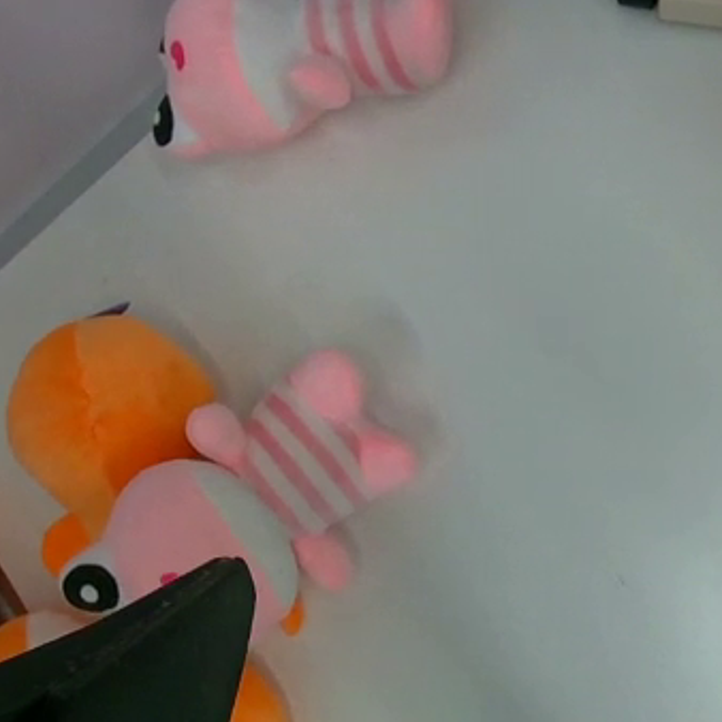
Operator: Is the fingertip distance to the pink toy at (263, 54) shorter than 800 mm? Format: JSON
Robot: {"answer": true}
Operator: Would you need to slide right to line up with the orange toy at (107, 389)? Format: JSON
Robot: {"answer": false}
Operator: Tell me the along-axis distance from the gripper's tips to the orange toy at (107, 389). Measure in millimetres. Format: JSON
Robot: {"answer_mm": 252}
